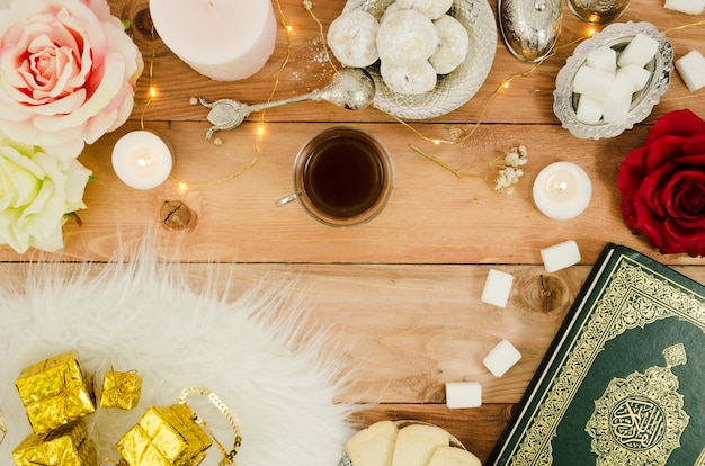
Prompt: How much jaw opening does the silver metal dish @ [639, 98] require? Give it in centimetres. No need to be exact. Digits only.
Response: 6

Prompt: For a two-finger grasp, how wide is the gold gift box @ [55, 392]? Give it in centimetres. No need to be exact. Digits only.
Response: 5

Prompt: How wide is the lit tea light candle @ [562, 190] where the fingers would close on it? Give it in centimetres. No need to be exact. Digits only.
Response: 4

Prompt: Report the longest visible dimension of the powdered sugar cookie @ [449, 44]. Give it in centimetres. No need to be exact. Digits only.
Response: 3

